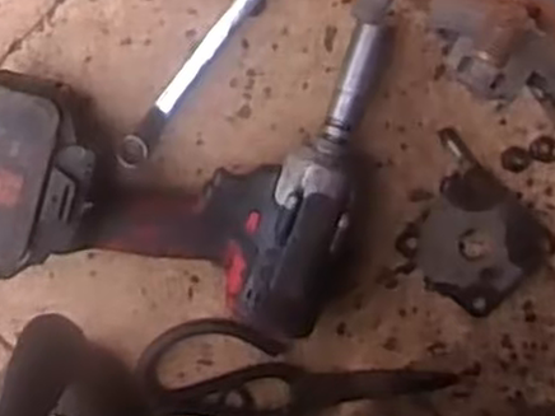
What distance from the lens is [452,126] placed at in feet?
2.095

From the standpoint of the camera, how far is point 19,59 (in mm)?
597

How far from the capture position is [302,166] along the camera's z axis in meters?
0.586

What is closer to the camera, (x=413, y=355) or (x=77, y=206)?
(x=77, y=206)

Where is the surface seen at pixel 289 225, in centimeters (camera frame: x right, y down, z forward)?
(0.7, 1.1, 58.6)

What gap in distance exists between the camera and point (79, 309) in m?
0.639

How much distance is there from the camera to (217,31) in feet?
1.958

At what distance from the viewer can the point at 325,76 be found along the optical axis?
622 mm

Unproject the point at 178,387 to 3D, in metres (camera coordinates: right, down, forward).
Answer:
(-0.070, 0.127, 0.660)

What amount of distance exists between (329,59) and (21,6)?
8.09 inches

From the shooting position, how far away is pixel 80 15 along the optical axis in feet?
1.958

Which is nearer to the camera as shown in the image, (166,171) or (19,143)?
(19,143)

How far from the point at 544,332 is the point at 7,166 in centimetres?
39.1

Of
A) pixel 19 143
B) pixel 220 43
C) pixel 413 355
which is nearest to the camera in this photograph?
pixel 19 143

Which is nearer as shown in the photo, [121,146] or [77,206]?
[77,206]

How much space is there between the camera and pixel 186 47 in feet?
2.004

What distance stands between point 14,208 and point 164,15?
0.532 feet

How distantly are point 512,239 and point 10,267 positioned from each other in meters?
0.337

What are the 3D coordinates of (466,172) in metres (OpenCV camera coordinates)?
(0.128, -0.025, 0.643)

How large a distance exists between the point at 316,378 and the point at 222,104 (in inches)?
8.06

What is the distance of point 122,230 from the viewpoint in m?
0.592

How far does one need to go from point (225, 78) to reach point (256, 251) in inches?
4.68

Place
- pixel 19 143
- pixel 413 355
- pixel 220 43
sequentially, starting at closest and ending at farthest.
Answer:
pixel 19 143
pixel 220 43
pixel 413 355
